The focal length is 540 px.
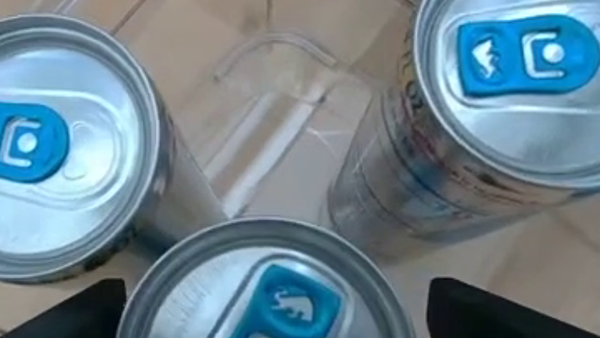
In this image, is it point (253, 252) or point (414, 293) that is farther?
point (414, 293)

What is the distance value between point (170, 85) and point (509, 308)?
0.189 metres

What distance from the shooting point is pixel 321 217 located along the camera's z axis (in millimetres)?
233

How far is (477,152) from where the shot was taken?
4.02 inches

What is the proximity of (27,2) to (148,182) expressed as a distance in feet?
0.669

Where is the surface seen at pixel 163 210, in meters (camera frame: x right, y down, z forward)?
(-0.028, 0.008, 0.108)

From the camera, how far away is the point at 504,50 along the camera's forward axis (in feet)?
0.346

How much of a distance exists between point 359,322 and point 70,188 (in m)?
0.056

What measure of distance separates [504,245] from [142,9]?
19.3cm

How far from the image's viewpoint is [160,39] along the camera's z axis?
0.250 metres

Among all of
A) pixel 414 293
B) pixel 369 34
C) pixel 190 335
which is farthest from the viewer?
pixel 369 34

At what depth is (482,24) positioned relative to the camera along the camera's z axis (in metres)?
0.107

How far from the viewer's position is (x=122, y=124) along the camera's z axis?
0.328ft

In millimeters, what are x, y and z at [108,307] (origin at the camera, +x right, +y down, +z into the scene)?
(-32, 23, 87)

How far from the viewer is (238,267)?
0.090m

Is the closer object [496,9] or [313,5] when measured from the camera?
[496,9]

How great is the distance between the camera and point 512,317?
3.49 inches

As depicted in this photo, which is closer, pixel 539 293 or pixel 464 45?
pixel 464 45

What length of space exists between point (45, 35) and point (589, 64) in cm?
10.2

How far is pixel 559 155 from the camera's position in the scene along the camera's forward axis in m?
0.102

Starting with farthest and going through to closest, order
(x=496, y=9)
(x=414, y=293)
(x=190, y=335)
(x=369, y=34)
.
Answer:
(x=369, y=34), (x=414, y=293), (x=496, y=9), (x=190, y=335)

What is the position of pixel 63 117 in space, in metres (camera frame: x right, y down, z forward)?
(-0.045, -0.010, 0.099)
